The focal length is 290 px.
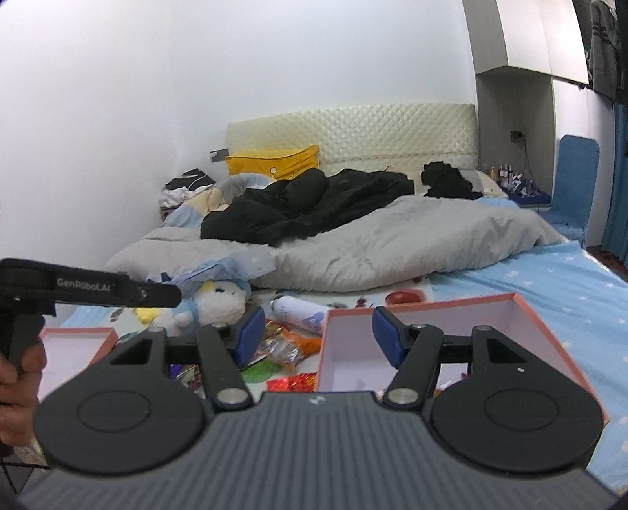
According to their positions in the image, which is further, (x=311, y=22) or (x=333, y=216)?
(x=311, y=22)

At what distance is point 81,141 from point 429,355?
1.715m

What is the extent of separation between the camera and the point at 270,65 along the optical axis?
1.846m

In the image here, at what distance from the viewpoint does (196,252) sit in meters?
0.839

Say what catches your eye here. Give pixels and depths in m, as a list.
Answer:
- box [526, 314]: 0.368 m

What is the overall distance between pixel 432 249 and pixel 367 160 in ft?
4.536

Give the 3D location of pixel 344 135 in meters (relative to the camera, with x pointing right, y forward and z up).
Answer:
(0.184, 1.904, 0.739)

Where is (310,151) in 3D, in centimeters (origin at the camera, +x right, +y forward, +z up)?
(-5.1, 184.9, 60.0)

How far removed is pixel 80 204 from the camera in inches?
43.83

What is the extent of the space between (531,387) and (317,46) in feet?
7.354

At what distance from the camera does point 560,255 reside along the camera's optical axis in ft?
2.223

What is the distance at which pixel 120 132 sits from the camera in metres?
1.391

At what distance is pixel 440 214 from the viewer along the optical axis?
85.4 centimetres

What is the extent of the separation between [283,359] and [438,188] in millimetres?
1249

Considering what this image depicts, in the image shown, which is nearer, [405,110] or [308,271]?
[308,271]

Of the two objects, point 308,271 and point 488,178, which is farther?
point 488,178

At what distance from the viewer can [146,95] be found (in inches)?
62.76

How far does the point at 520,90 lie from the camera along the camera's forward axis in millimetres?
1515
